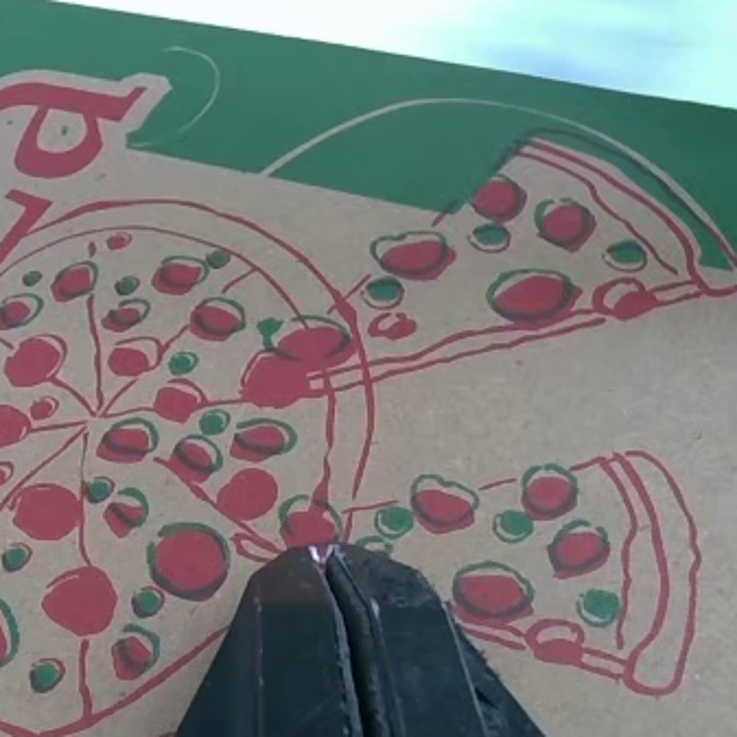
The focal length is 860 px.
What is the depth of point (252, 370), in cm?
12.7
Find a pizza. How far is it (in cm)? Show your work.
Pixel: (560, 563)
Endpoints: (399, 495), (695, 589)
Size in pixels = √((695 − 399)² + (589 − 495)²) = 311 px
Real size ≈ 3.6 cm
Depth = focal length × real size / size in pixels = 860 × 3.6 / 311 = 10.0 cm
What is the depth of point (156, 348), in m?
0.13
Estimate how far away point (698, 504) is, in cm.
10.4
